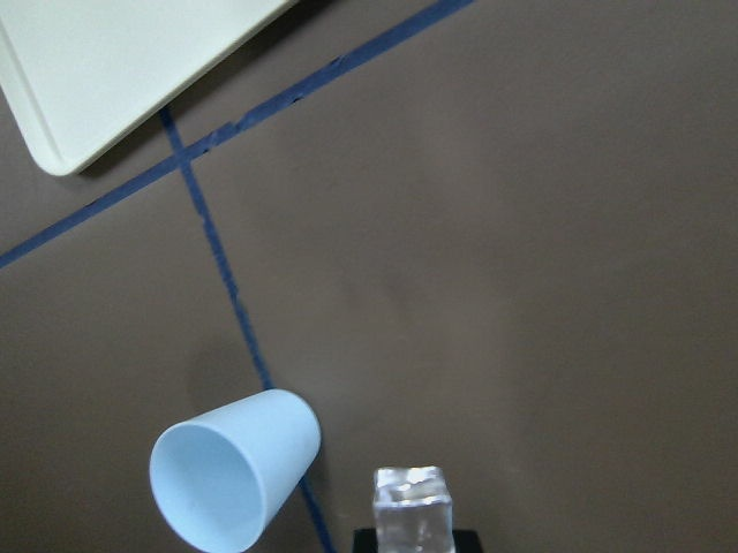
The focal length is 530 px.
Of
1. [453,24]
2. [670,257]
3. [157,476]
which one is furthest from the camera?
[157,476]

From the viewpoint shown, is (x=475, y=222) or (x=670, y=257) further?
(x=475, y=222)

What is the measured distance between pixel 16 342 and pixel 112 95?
0.784 feet

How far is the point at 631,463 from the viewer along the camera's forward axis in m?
0.280

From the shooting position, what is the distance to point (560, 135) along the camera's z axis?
0.885ft

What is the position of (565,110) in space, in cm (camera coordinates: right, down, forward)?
(9.8, -8.3, 26.7)

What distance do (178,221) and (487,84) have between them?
0.225m

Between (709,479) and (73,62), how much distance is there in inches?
18.89

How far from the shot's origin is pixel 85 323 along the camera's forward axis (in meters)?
0.423

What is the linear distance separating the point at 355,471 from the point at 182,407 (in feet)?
0.469

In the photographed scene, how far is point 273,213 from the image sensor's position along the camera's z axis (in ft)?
1.119

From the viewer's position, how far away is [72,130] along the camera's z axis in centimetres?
39.7

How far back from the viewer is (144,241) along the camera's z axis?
387 millimetres

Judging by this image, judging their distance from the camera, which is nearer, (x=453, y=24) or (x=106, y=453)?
(x=453, y=24)

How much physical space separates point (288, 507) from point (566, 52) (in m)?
0.331

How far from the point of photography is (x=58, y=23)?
1.271ft

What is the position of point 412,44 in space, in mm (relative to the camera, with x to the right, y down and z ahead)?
(23, -126, 292)

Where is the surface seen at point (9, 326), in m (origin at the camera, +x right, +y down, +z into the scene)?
(-0.313, 0.045, 0.461)

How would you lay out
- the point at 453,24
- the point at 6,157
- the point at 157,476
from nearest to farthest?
the point at 453,24
the point at 157,476
the point at 6,157

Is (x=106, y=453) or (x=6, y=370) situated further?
(x=6, y=370)

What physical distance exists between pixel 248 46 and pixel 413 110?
0.116m

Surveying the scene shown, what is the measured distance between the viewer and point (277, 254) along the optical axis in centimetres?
34.5

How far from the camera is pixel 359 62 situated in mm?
305
